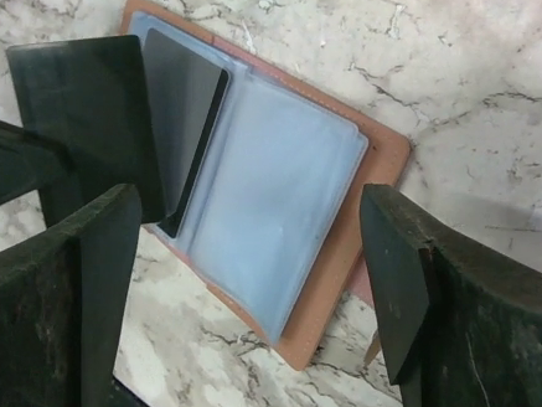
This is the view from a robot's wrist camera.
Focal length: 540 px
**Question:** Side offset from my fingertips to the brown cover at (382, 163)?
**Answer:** Right: 1.8 inches

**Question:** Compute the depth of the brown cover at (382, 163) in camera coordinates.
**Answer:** Roughly 7.4 inches

